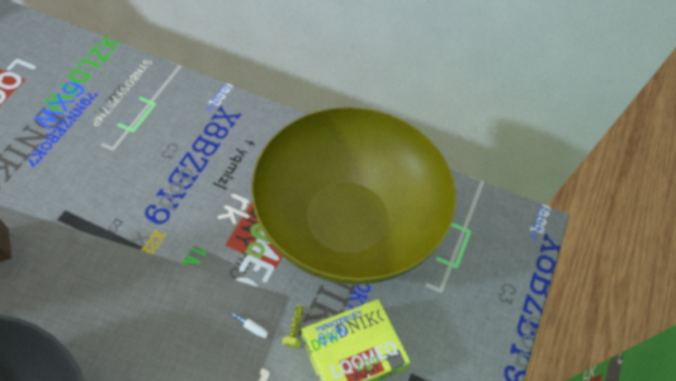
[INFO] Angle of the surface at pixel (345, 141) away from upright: 46 degrees
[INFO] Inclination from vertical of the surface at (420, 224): 52 degrees
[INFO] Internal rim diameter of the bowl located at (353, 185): 168 mm
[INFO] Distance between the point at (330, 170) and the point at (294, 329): 161 mm
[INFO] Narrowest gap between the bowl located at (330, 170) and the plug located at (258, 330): 58 mm
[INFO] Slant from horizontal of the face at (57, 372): 55 degrees
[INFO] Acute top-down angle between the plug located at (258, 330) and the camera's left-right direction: 30 degrees
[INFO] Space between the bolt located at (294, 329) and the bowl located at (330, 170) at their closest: 30 mm
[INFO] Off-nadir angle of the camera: 33 degrees
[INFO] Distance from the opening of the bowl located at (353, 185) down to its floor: 52 mm
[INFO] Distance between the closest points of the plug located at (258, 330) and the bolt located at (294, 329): 13 mm
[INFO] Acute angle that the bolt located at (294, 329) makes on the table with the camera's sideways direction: 78 degrees
